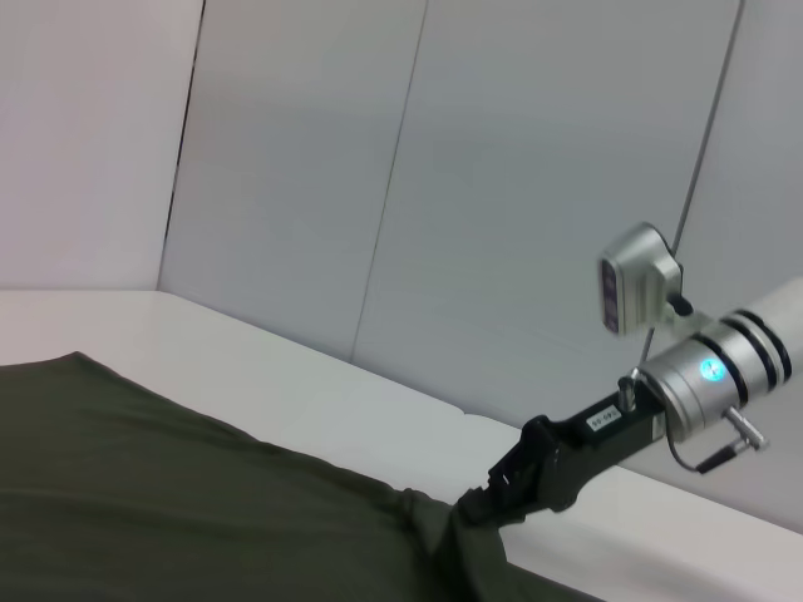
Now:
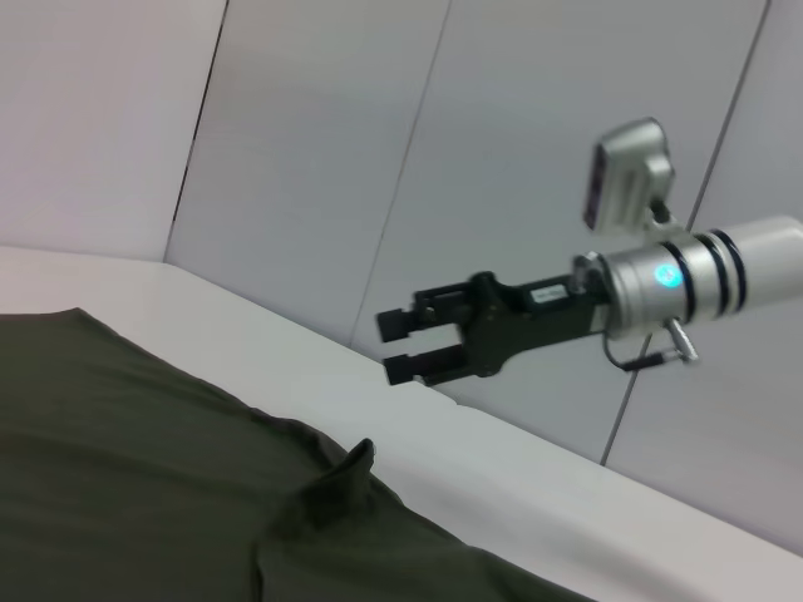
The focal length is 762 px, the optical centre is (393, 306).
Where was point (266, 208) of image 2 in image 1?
[256, 227]
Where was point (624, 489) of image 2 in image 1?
[640, 488]
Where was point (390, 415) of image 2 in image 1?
[401, 433]
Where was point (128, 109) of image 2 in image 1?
[108, 139]
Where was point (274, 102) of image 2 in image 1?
[255, 119]
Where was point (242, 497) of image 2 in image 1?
[263, 543]
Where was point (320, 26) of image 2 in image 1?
[295, 40]
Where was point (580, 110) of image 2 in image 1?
[566, 109]
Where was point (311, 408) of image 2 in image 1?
[321, 434]
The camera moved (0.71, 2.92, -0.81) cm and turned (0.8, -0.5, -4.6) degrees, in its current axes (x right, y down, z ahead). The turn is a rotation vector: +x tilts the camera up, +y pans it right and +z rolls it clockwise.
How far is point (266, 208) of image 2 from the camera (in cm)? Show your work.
In image 1: (256, 227)
Lens distortion: small
With the camera's turn undone = (256, 227) rotated by (-0.8, 0.5, 4.6) degrees = (269, 227)
Disparity in y = 227 - 208 = 19 px
Pixels from centre = 227 - 306 = -79 px
Depth = (focal length * move down - pixels from centre * move ahead) / disparity = (762 * 2.92 - (-79) * (-0.81)) / 19 = (2225.04 - 63.99) / 19 = 2161.05 / 19 = 113.7 cm
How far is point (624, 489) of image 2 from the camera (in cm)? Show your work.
In image 1: (640, 488)
Lens distortion: small
With the camera's turn undone = (640, 488) rotated by (-0.8, 0.5, 4.6) degrees = (632, 519)
Disparity in y = 519 - 489 = 30 px
Pixels from centre = 519 - 306 = 213 px
Depth = (focal length * move down - pixels from centre * move ahead) / disparity = (762 * 2.92 - 213 * (-0.81)) / 30 = (2225.04 - (-172.53)) / 30 = 2397.57 / 30 = 79.9 cm
